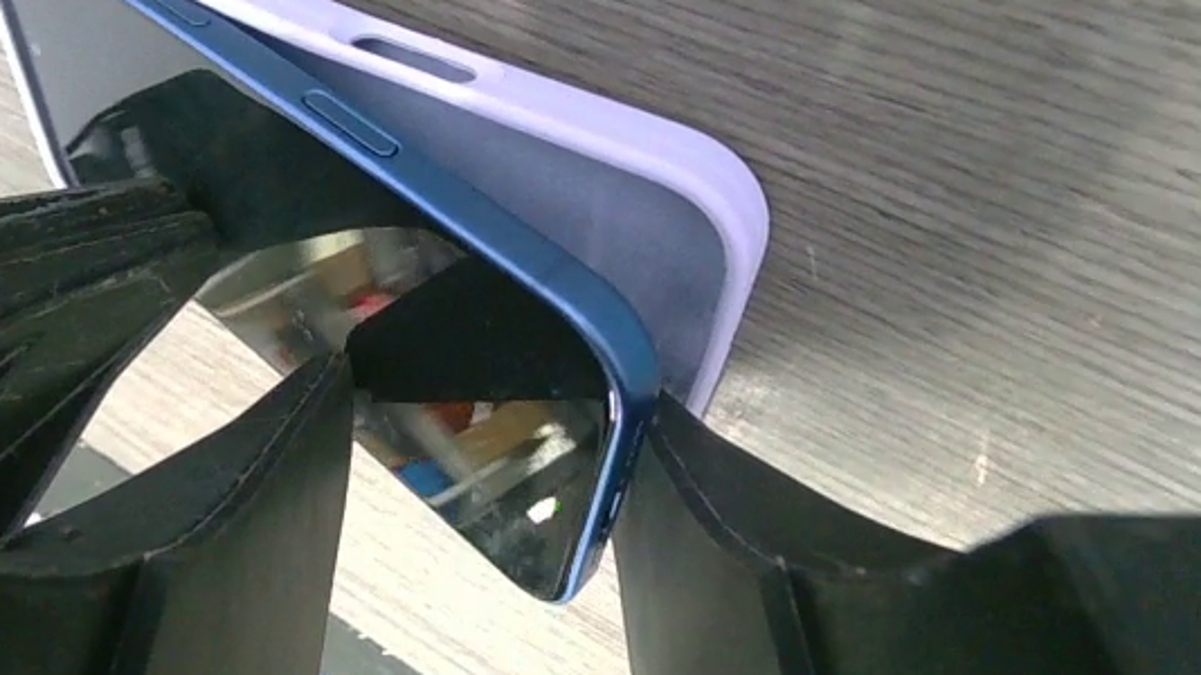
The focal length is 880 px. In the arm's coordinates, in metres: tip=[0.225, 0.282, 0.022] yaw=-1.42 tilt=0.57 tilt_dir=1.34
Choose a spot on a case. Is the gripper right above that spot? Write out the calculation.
Case: pixel (536, 165)
Where the gripper would land: (476, 382)
Error right in the image: about 0.009 m
Error up in the image: about 0.044 m
Image right, in the arm's axes = (cos(yaw), sin(yaw)) = (cos(-1.42), sin(-1.42)) = (0.150, -0.989)
Image up, in the arm's axes = (-sin(yaw), cos(yaw)) = (0.989, 0.150)
Move = error right * image right + error up * image up = 0.009 * (0.150, -0.989) + 0.044 * (0.989, 0.150) = (0.045, -0.002) m
New position = tip + move = (0.225, 0.282) + (0.045, -0.002) = (0.270, 0.280) m
Length of the move = sqrt(0.045^2 + (-0.002)^2) = 0.045 m
Lined up (within 0.02 m)? 0.045 >= 0.02, so no
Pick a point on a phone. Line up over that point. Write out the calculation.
Phone: pixel (446, 199)
Where the gripper would land: (476, 382)
Error right in the image: about 0.001 m
Error up in the image: about 0.041 m
Image right, in the arm's axes = (cos(yaw), sin(yaw)) = (cos(-1.42), sin(-1.42)) = (0.150, -0.989)
Image up, in the arm's axes = (-sin(yaw), cos(yaw)) = (0.989, 0.150)
Move = error right * image right + error up * image up = 0.001 * (0.150, -0.989) + 0.041 * (0.989, 0.150) = (0.041, 0.005) m
New position = tip + move = (0.225, 0.282) + (0.041, 0.005) = (0.266, 0.287) m
Length of the move = sqrt(0.041^2 + 0.005^2) = 0.041 m
Lined up to begin with (within 0.02 m)? 0.041 >= 0.02, so no
